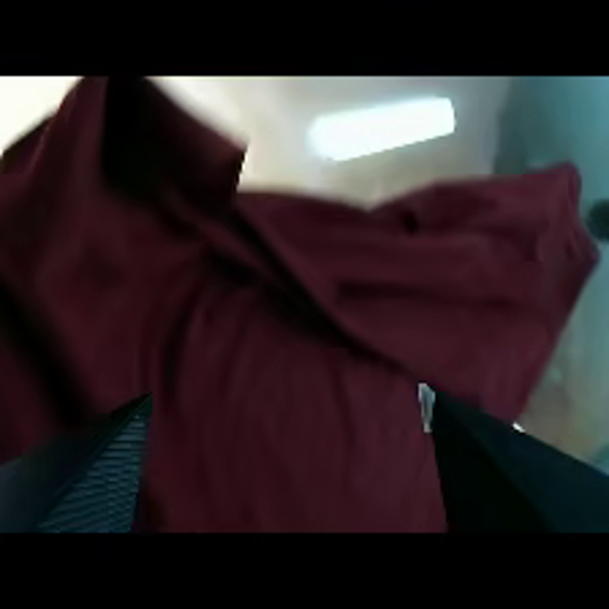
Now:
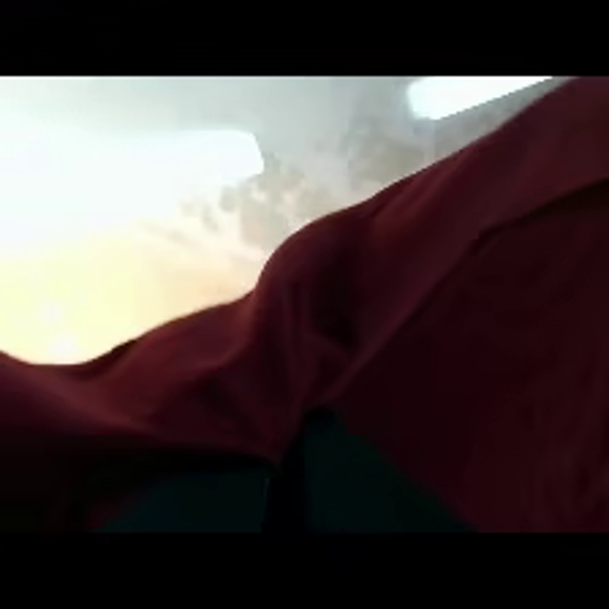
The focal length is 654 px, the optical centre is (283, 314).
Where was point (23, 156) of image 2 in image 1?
out of view
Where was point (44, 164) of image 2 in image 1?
out of view
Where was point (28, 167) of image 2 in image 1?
out of view
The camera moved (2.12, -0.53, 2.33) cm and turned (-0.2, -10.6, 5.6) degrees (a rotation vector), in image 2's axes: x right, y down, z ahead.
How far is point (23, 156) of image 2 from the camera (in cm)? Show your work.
In image 1: out of view, so can't triangulate
Depth by eye ≈ 34.3 cm
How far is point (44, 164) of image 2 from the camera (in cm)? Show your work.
In image 1: out of view, so can't triangulate
Depth by eye ≈ 34.8 cm
